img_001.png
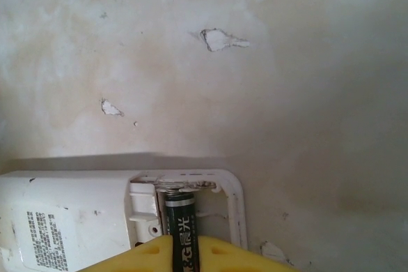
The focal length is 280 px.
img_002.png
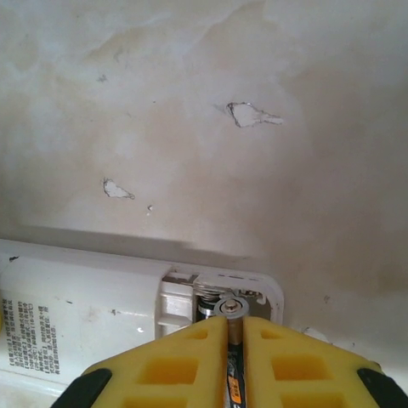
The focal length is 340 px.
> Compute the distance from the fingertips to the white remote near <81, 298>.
Estimated at 5.0 cm.
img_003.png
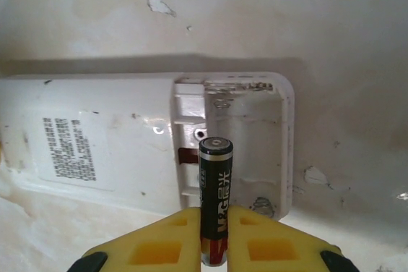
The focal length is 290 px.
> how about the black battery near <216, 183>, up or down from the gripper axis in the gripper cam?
Up, in the image.
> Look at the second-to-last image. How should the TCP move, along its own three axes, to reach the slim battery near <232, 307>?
0.1 cm to the left, 0.6 cm up and 0.4 cm forward to get there.
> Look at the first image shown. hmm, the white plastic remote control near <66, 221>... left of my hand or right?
left
